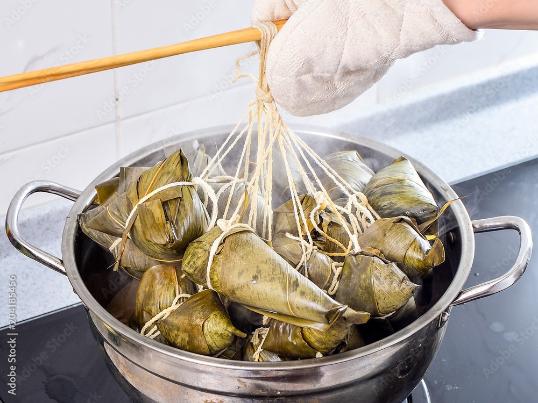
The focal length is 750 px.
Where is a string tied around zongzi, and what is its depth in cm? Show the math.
Pixel: (162, 316)
Opposite edges: (143, 335), (185, 294)
Size in pixels = √((185 − 143)² + (335 − 294)²) = 59 px
Physical size ≈ 4.4 cm
Depth = focal length × physical size ÷ size in pixels = 750 × 4.4 ÷ 59 = 55.9 cm
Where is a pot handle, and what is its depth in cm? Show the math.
Pixel: (15, 218)
Opposite edges: (32, 258), (39, 180)
Size in pixels = √((39 − 32)² + (258 − 180)²) = 78 px
Physical size ≈ 6.2 cm
Depth = focal length × physical size ÷ size in pixels = 750 × 6.2 ÷ 78 = 59.6 cm
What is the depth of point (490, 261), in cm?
80.6
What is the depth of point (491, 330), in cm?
73.3
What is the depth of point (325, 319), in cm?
51.4
